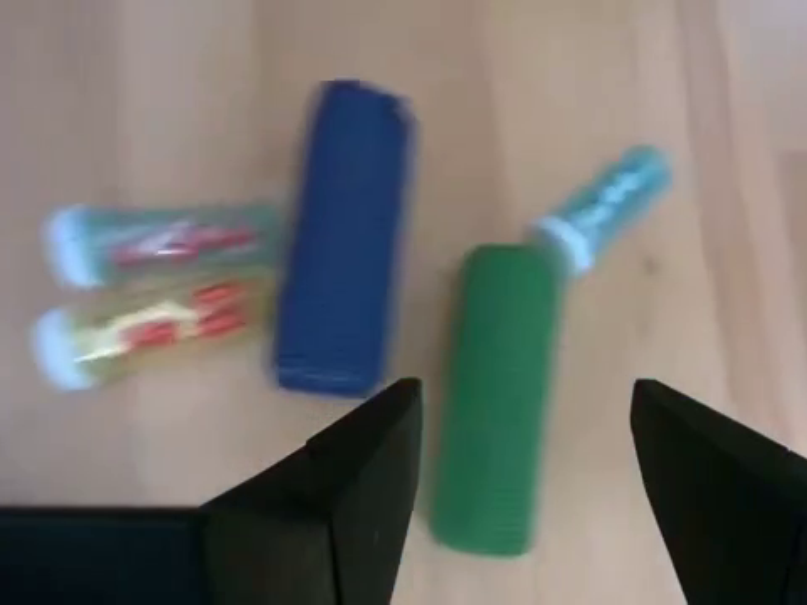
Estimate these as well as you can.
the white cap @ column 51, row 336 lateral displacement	left by 15.0 centimetres
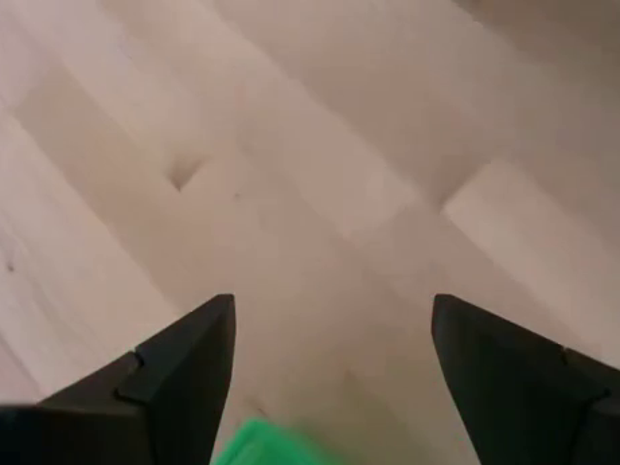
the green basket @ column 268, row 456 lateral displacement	left by 2.6 centimetres
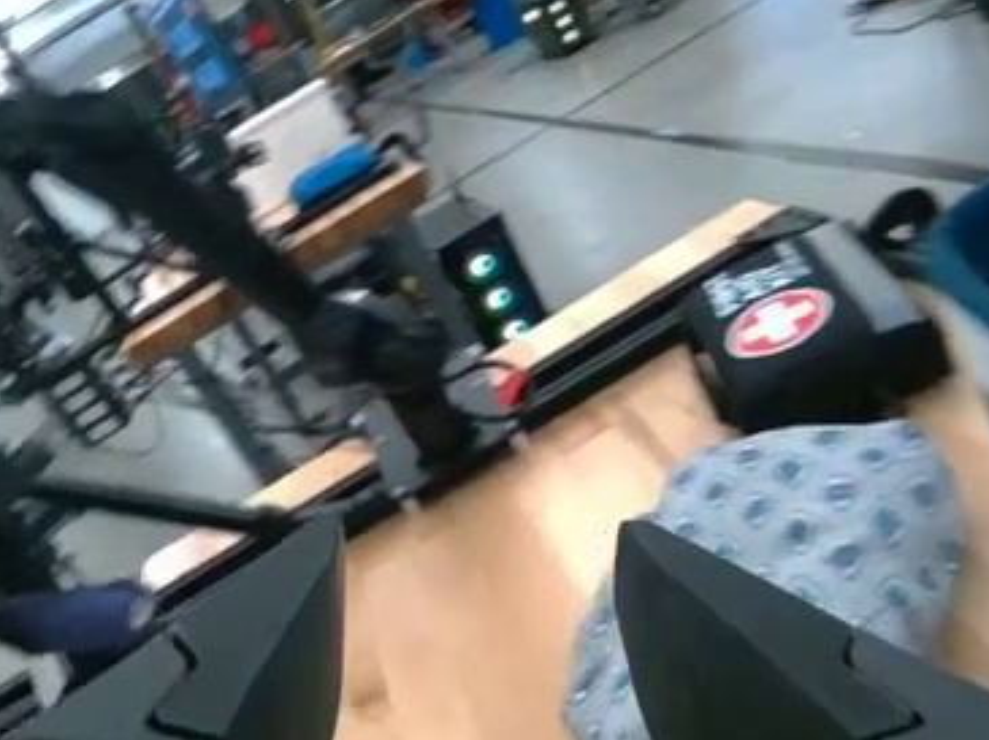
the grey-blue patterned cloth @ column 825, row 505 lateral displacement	right by 18.8 centimetres
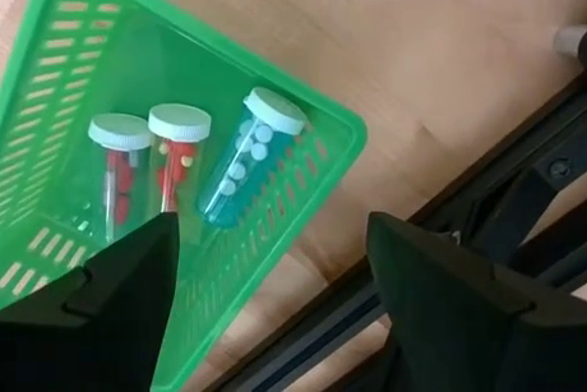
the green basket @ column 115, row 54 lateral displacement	left by 6.6 centimetres
